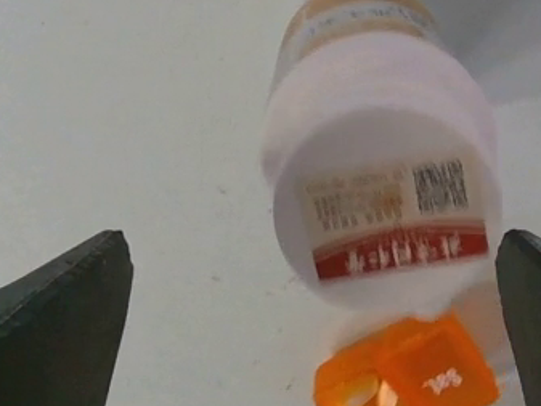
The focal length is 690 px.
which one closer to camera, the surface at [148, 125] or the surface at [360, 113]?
the surface at [360, 113]
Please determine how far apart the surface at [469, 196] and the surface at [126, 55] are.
14.0 cm
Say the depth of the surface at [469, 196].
11.2 cm
